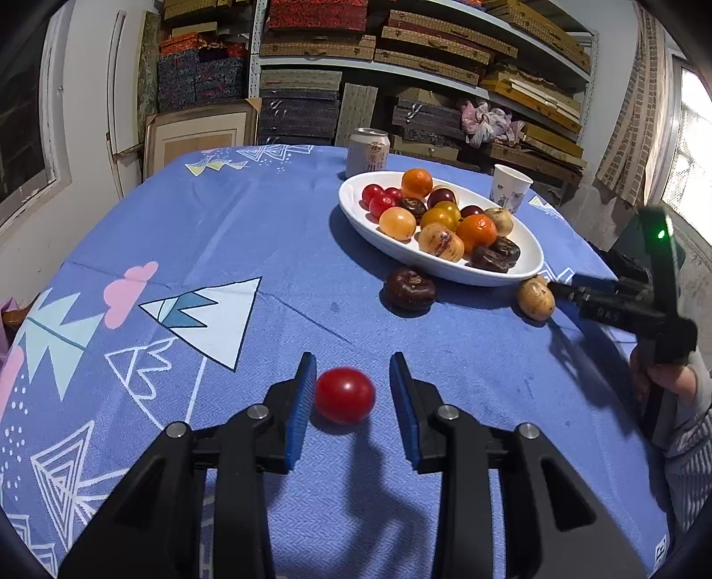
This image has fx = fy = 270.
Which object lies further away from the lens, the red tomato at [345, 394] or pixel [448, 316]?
pixel [448, 316]
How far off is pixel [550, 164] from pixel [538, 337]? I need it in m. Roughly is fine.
1.51
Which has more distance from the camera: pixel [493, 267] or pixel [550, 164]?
pixel [550, 164]
